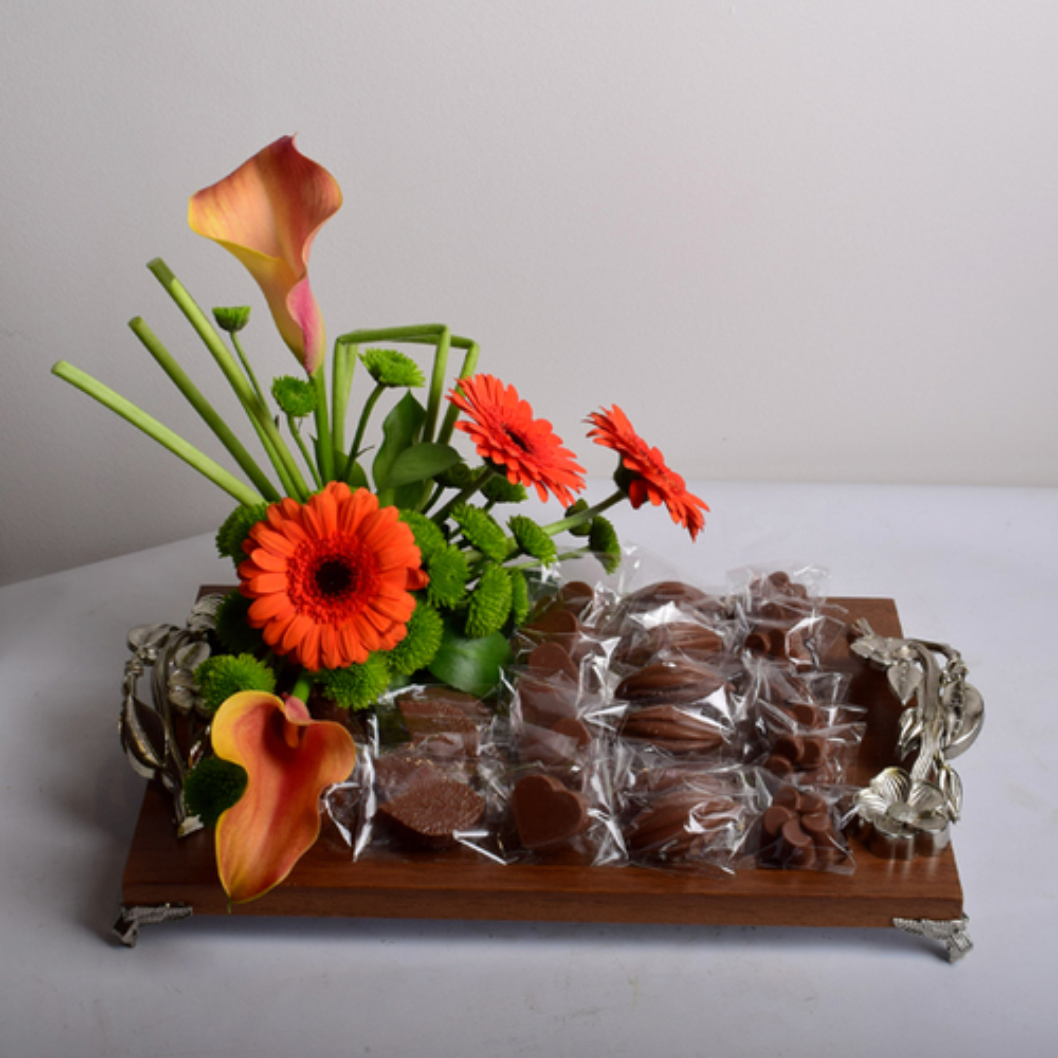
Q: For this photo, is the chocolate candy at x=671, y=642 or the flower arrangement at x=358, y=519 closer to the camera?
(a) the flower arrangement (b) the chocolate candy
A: a
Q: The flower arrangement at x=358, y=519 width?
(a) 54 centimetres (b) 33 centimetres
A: b
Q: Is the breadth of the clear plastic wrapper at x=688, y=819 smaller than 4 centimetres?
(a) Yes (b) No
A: b
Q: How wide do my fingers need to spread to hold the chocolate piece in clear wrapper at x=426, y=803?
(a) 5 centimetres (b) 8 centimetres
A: a
